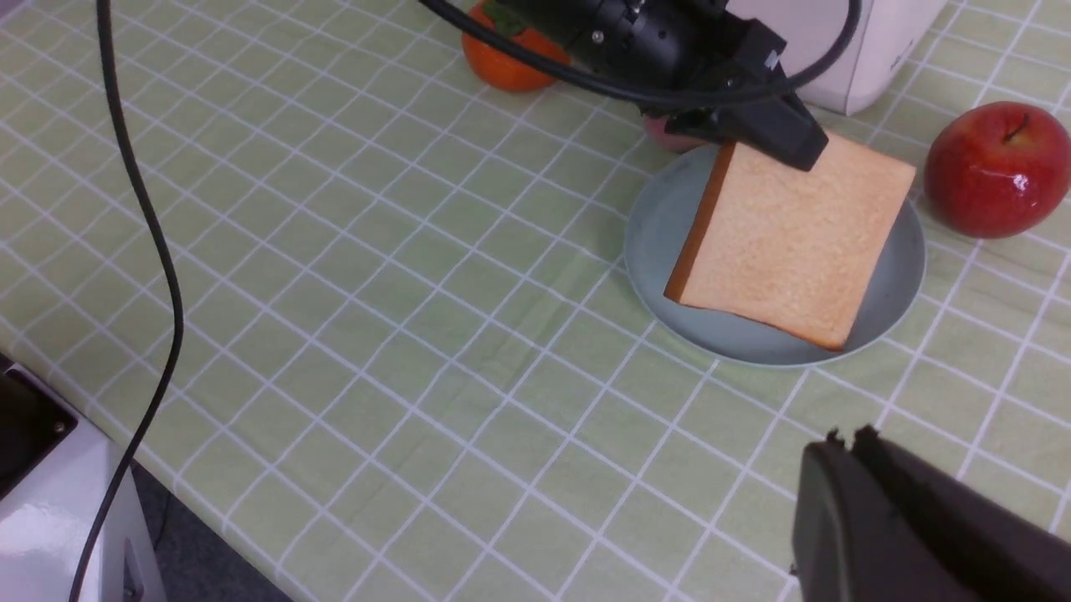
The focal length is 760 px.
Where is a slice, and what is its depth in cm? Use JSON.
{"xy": [790, 228], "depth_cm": 41.8}
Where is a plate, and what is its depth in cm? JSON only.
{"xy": [745, 341], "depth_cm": 47.6}
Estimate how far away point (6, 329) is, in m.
0.580
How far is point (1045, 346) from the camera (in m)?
0.445
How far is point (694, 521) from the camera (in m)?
0.424
